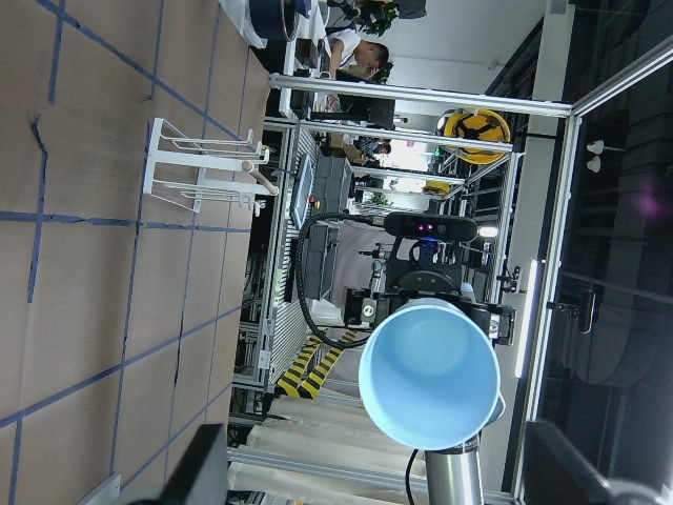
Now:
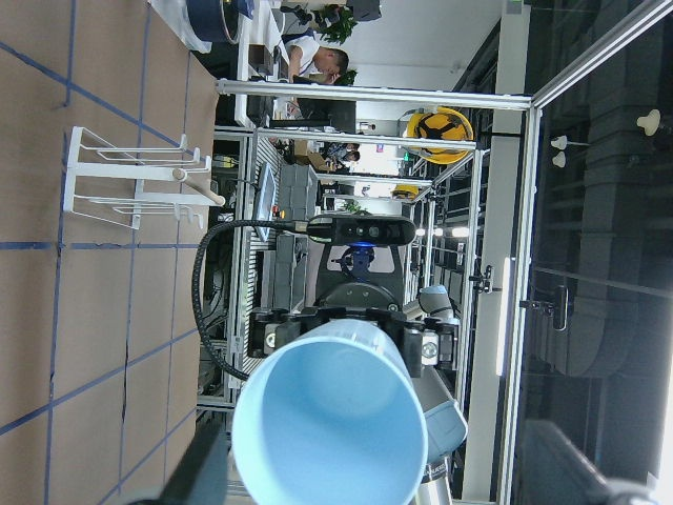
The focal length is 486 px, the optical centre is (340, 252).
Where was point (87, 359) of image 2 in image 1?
[151, 327]
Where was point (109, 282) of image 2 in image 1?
[173, 259]
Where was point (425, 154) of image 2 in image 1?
[461, 153]
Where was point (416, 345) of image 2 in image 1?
[486, 320]
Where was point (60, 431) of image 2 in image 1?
[127, 390]
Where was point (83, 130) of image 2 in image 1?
[163, 122]
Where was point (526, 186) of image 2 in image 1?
[561, 191]
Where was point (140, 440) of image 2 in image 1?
[186, 406]
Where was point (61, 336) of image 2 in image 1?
[134, 305]
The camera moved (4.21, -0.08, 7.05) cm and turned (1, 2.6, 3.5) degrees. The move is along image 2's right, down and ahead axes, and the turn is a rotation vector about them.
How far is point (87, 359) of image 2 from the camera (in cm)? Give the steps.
In image 1: (151, 327)
Lens distortion: small
Without the rotation = (151, 327) rotated by (-1, -2.6, -3.5) degrees = (130, 350)
Parallax in x = 130 - 87 = 43 px
Pixels from centre = 130 - 340 = -210 px
Depth = (focal length * move right - pixels from centre * move ahead) / parallax = (486 * 4.21 - (-210) * 7.05) / 43 = (2046.06 - (-1480.5)) / 43 = 3526.56 / 43 = 82.0 cm
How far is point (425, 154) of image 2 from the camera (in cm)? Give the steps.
In image 1: (461, 153)
Lens distortion: small
Without the rotation = (461, 153) rotated by (-1, -2.6, -3.5) degrees = (432, 156)
Parallax in x = 432 - 425 = 7 px, too small to triangulate
Estimated depth ~ 205.9 cm
